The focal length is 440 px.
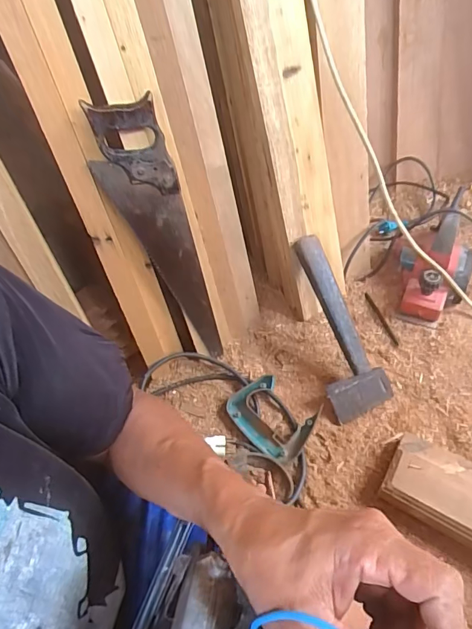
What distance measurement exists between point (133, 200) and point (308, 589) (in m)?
0.550

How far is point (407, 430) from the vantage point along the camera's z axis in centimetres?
78.2

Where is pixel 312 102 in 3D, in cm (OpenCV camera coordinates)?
(12.8, -35.5, 74.0)

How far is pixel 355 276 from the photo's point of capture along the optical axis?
3.194 feet

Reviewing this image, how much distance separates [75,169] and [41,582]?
1.594 feet

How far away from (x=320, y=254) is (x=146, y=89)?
400mm

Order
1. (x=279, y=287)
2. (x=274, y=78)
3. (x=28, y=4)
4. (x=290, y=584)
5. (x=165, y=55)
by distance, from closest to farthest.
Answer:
1. (x=290, y=584)
2. (x=28, y=4)
3. (x=165, y=55)
4. (x=274, y=78)
5. (x=279, y=287)

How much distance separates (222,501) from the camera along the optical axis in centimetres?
29.6

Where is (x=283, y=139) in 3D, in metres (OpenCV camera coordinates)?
(0.081, -0.295, 0.740)

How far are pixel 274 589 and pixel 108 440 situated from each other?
21.6 centimetres

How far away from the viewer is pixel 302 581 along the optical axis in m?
0.234

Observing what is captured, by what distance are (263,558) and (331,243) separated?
0.675 metres

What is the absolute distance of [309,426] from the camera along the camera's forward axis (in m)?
0.778

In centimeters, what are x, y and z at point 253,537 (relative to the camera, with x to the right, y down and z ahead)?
(1.0, 13.1, 25.9)

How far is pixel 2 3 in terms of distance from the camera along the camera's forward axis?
47.8 cm

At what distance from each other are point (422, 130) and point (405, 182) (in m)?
0.130

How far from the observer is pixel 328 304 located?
31.81 inches

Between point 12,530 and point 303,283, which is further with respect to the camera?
point 303,283

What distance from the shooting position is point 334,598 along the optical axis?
23.7 centimetres

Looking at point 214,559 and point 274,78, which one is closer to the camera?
point 214,559

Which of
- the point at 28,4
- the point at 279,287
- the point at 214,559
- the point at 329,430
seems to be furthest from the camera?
the point at 279,287

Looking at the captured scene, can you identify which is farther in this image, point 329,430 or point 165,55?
point 329,430

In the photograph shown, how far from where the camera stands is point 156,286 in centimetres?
76.8
